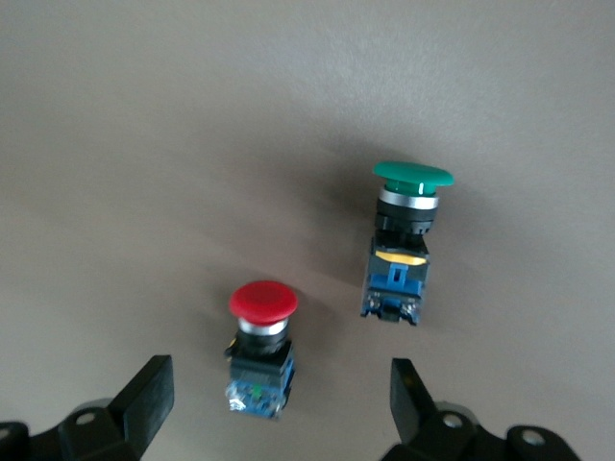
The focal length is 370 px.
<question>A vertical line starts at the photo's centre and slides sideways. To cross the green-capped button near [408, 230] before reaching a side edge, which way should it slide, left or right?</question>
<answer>right</answer>
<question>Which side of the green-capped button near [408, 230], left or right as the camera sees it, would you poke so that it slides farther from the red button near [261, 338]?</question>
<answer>left</answer>
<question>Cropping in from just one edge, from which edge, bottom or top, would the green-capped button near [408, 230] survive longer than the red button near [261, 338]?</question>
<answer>bottom</answer>
